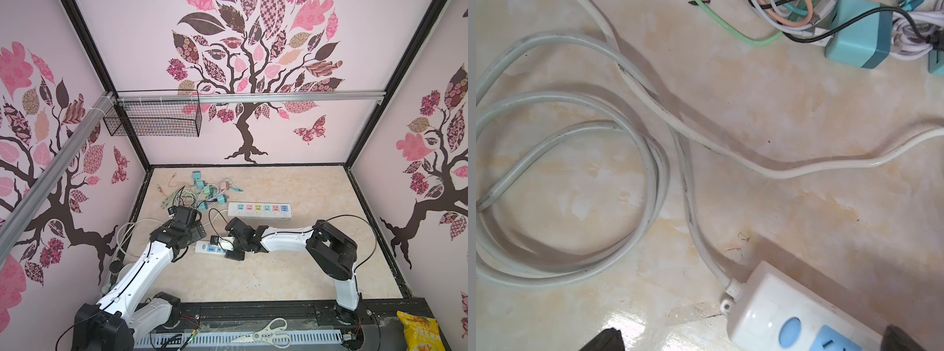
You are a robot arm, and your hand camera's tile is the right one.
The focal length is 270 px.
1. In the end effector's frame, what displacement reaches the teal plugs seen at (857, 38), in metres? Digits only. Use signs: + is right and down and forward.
+0.087, -0.092, +0.174
